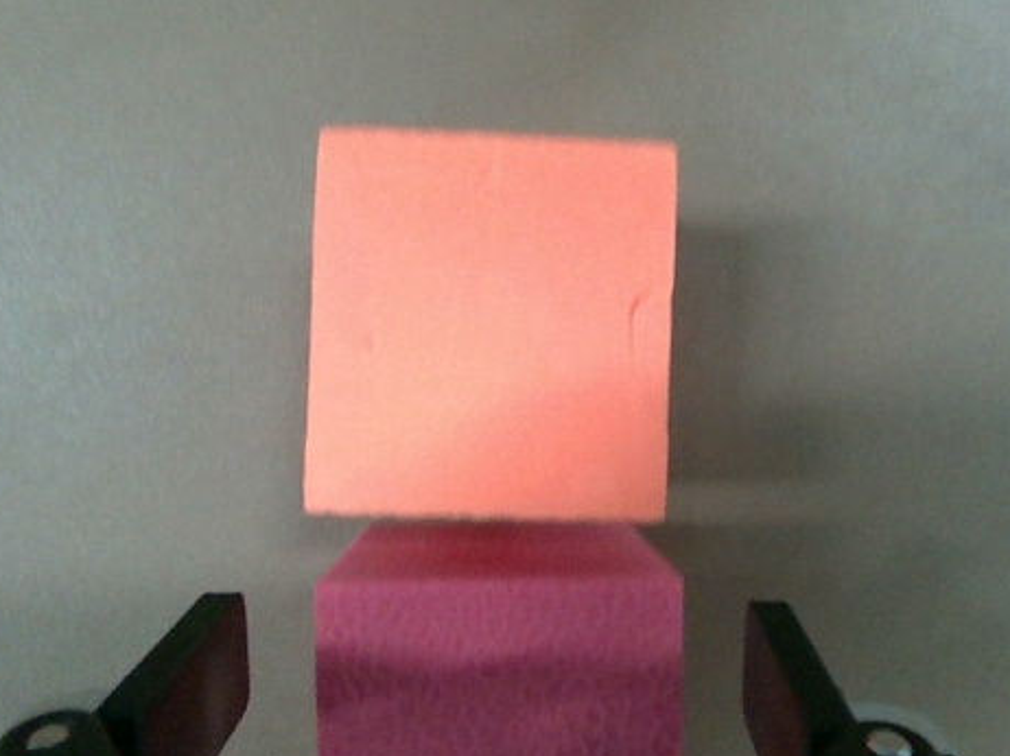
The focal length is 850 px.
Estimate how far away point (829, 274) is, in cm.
19.9
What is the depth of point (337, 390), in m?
0.133
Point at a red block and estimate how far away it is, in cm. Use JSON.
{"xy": [501, 684], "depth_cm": 12.3}
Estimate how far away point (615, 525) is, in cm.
15.5
